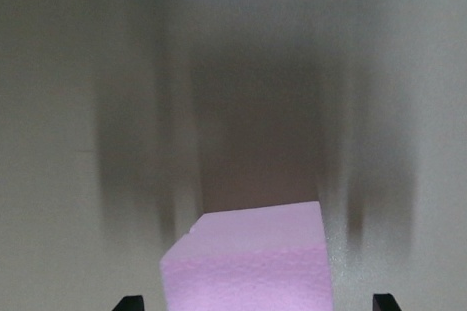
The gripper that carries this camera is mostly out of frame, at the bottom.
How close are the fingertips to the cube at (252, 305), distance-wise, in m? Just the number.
0.029
